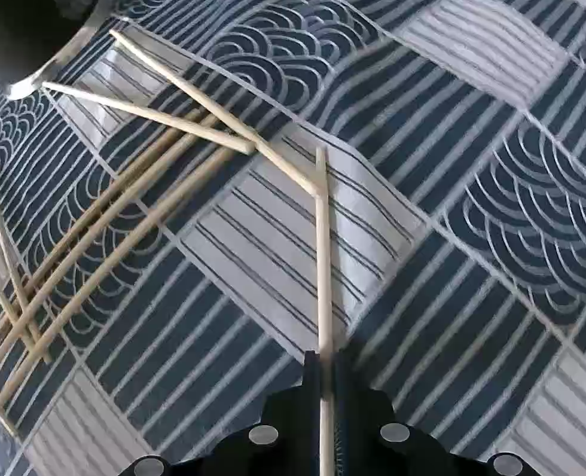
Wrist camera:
Input: Estimate the distance between the camera and pixel (x=203, y=362).
Output: 13.5 centimetres
Input: Pixel (x=347, y=314) and pixel (x=35, y=109): which is further from the camera?
Output: pixel (x=35, y=109)
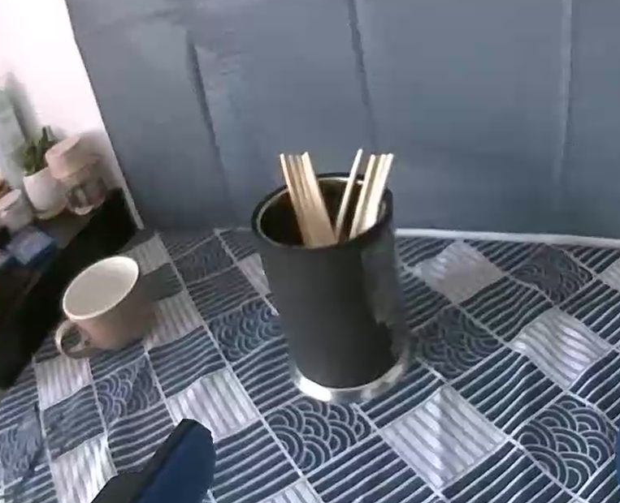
Input: Estimate the distance between the camera and pixel (x=427, y=452).
Output: 36.5 centimetres
Input: Pixel (x=36, y=70) and pixel (x=14, y=373): which is further from the camera?
Output: pixel (x=36, y=70)
